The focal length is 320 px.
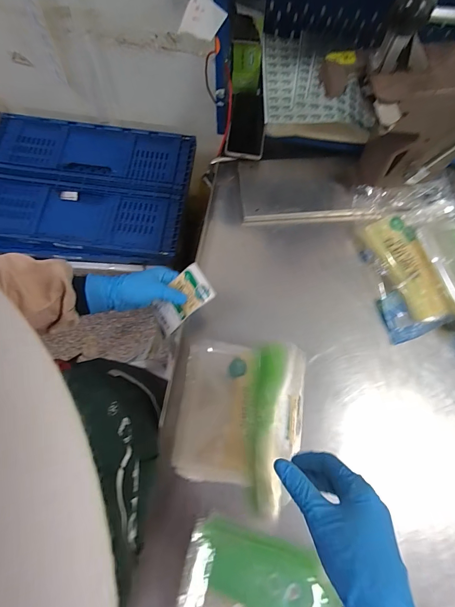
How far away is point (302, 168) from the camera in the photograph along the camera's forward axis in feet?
2.243

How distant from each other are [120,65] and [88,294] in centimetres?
68.8

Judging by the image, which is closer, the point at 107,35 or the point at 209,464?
the point at 209,464

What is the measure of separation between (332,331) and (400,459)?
23.5 centimetres

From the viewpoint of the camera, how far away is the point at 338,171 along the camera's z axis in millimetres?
673

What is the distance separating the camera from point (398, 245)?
2.087ft

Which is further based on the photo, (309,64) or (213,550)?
(309,64)

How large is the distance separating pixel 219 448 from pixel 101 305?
12.02 inches

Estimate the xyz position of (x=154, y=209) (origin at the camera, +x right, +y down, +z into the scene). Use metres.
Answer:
(-0.207, -0.279, 0.881)

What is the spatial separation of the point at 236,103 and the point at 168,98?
29.9cm

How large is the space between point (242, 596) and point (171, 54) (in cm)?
107.3

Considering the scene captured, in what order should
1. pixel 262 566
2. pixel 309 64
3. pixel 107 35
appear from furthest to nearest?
pixel 107 35 > pixel 309 64 > pixel 262 566

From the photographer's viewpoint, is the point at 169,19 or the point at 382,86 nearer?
the point at 382,86

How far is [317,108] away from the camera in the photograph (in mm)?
585

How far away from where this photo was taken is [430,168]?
52.5 centimetres

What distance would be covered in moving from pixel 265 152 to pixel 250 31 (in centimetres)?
22.0

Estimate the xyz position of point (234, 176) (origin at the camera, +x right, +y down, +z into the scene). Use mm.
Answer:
(16, -310, 724)

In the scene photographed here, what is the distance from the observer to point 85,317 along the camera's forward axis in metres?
1.397

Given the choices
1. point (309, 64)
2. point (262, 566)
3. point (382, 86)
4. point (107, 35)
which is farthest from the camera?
point (107, 35)

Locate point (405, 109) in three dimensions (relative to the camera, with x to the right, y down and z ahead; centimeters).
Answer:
(24.9, -27.5, 41.3)

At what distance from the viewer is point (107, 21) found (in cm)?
66.0

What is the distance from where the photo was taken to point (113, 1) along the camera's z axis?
0.618 meters

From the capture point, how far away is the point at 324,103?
0.582 m
